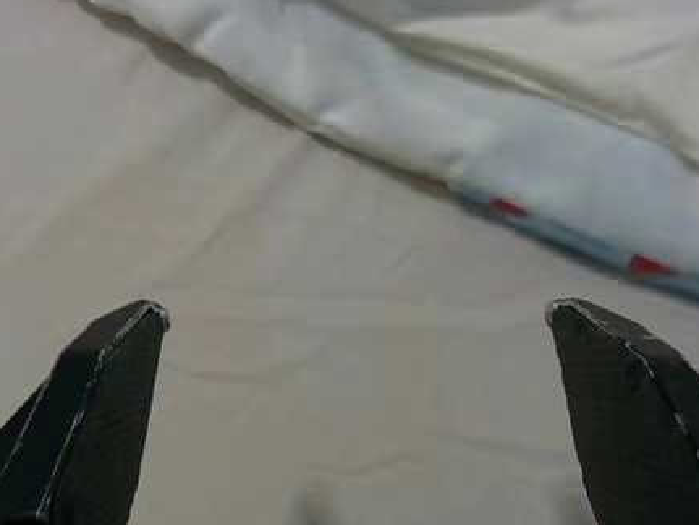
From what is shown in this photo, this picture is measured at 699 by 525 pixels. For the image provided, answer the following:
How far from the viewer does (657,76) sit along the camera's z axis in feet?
0.641

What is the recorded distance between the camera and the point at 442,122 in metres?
0.213

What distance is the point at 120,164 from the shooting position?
0.231m

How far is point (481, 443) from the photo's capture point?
0.656 feet

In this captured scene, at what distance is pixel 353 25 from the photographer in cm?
21.7

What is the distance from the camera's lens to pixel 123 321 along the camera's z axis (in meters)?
0.093

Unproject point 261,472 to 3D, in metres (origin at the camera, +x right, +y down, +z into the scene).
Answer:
(-0.027, 0.063, 0.197)

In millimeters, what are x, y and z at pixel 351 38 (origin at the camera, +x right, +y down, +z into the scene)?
(1, -75, 218)

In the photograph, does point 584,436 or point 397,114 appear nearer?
point 584,436

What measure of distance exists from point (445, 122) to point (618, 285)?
0.250 feet

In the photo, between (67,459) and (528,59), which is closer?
(67,459)

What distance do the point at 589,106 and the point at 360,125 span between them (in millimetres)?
72

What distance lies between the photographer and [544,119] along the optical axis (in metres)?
0.205

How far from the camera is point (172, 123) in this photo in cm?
23.6

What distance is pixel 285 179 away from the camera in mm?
229

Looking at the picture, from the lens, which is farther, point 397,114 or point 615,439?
point 397,114

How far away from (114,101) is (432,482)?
0.570ft

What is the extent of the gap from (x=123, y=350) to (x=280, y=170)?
15.1 cm

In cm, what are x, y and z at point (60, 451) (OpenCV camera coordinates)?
(-3.1, 2.0, 6.8)

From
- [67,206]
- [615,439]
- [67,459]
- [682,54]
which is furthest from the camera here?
[67,206]

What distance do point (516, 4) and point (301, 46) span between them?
2.80 inches

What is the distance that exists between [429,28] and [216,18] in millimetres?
77

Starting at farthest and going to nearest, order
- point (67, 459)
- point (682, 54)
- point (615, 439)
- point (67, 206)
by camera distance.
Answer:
point (67, 206) > point (682, 54) > point (615, 439) > point (67, 459)
